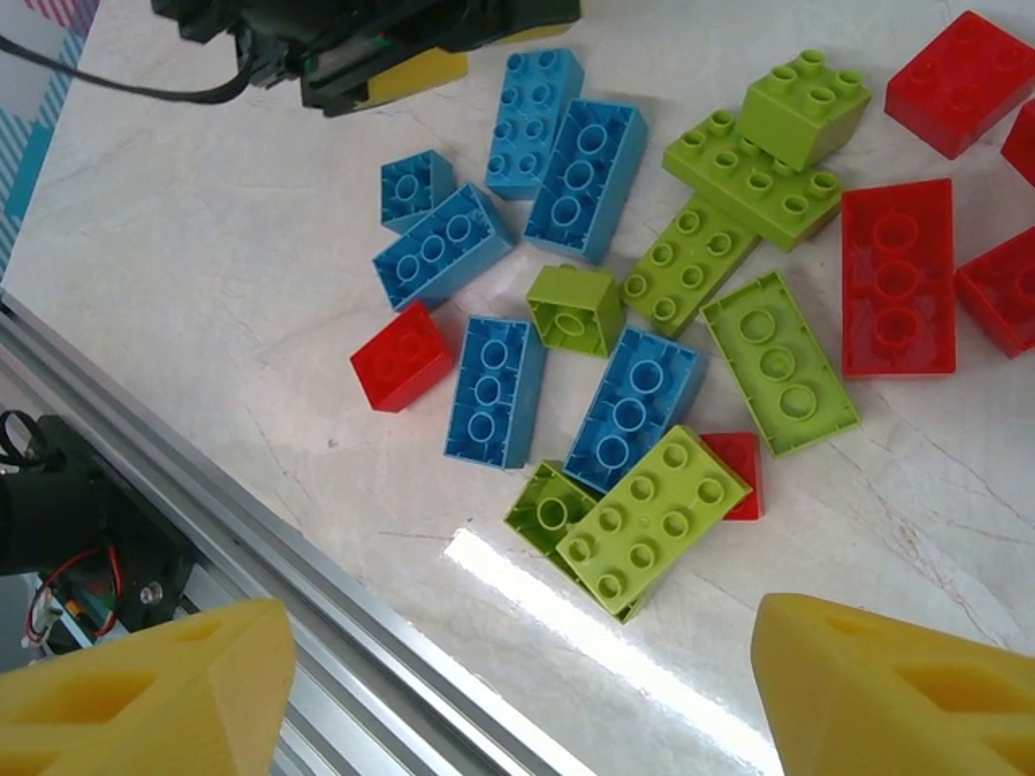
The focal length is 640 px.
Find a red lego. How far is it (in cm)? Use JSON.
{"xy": [972, 76], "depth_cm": 20.7}
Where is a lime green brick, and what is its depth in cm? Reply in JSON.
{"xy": [799, 403], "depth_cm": 23.0}
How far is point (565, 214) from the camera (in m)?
0.274
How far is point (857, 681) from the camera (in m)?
0.066
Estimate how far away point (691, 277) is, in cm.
25.2
